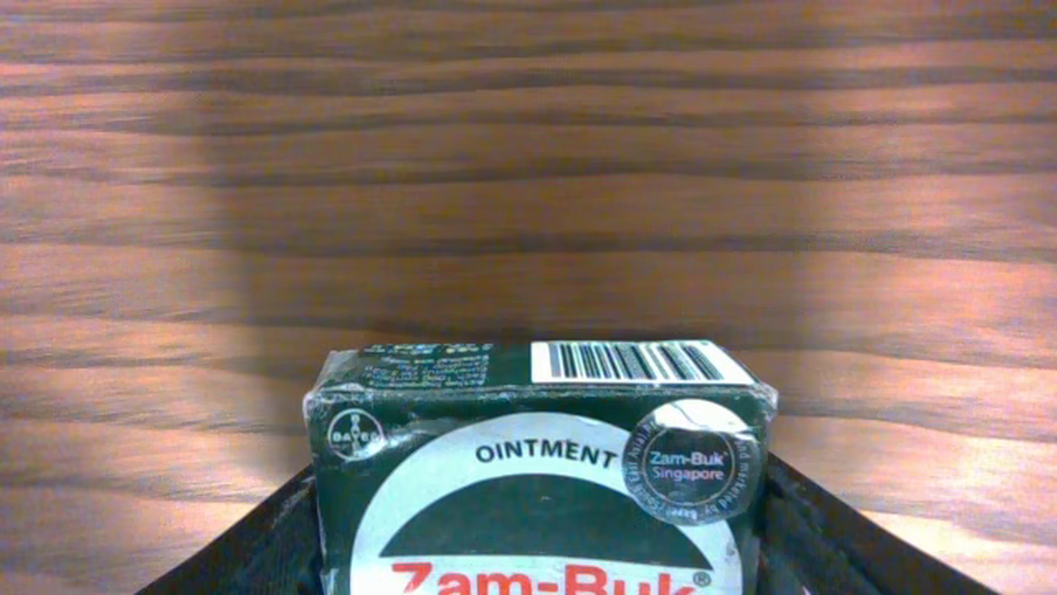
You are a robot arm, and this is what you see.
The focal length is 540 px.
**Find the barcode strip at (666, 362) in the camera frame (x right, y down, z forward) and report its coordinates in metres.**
(0.021, 0.010, 0.078)

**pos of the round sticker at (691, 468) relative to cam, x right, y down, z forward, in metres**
(0.021, 0.022, 0.068)

